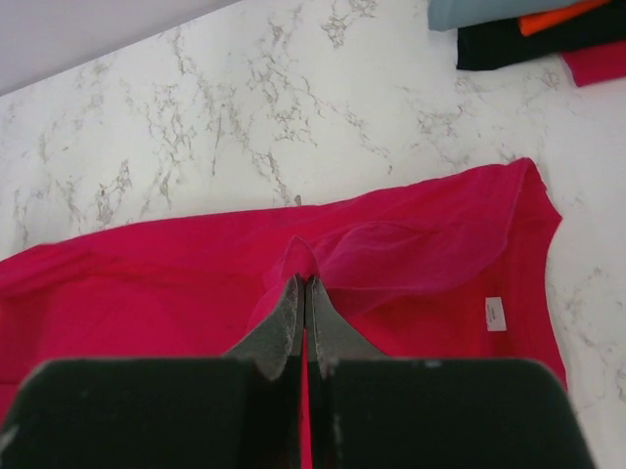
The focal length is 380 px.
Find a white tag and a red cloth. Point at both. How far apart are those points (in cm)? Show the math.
White tag: at (494, 310), depth ≈ 26.9 cm
Red cloth: at (597, 63), depth ≈ 29.7 cm
Offset in the image plane ≈ 21.0 cm
Depth offset = 29.7 - 26.9 = 2.8 cm
Distance = √(offset in the image plane² + depth offset²) = √(21.0² + 2.8²) = 21.2 cm
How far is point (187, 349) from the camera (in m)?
0.372
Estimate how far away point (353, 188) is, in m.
0.358
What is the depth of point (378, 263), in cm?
28.8
